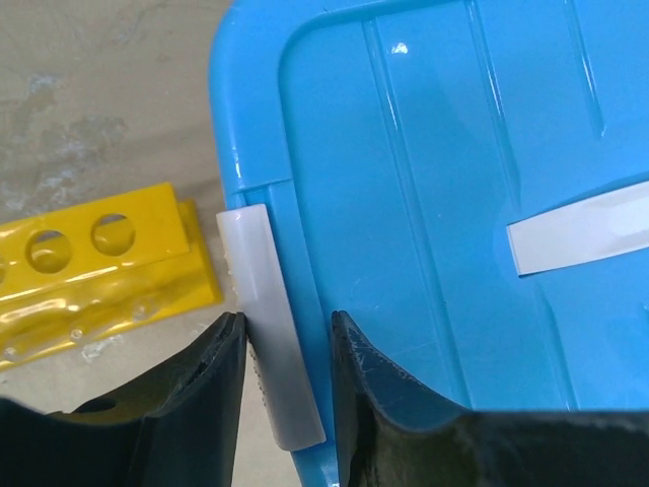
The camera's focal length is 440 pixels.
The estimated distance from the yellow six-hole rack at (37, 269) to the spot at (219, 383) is 16.2 centimeters.
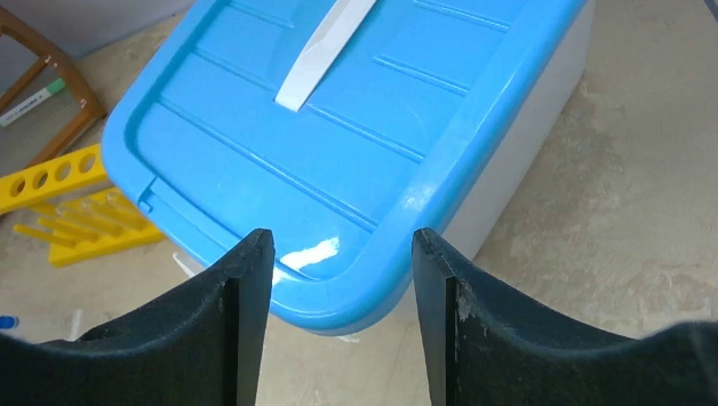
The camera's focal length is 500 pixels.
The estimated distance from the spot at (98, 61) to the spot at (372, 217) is 62.4 centimeters.
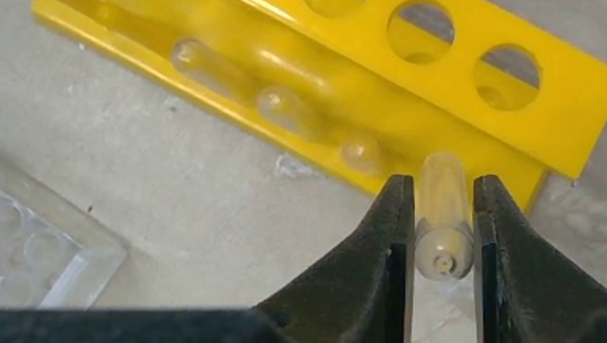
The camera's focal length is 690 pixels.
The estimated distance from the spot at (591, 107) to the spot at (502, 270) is 13.4 centimeters.
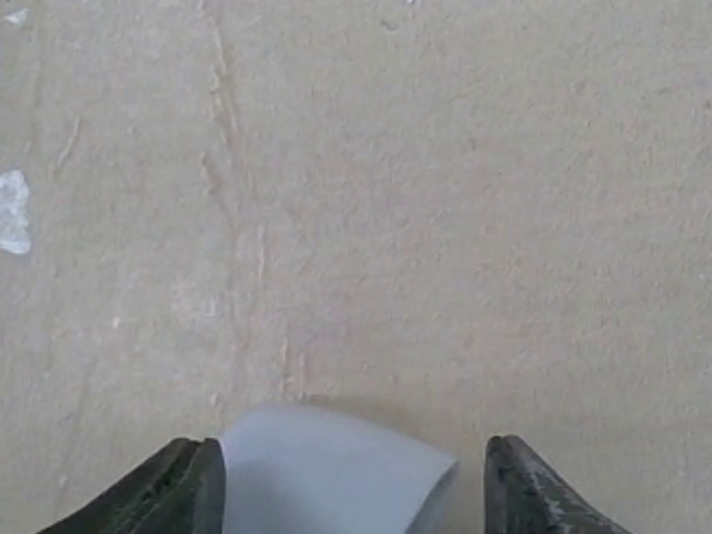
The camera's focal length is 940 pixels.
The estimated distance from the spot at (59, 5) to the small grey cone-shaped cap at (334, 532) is 12.4 centimeters.
